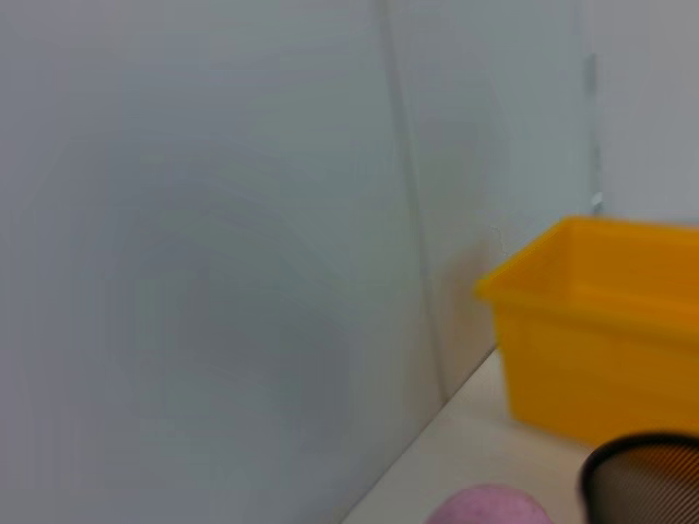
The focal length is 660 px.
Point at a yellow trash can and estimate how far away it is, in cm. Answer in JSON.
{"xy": [602, 337], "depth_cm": 40.6}
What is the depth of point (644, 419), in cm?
41.6
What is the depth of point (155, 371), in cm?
30.7
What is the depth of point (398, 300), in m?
0.470
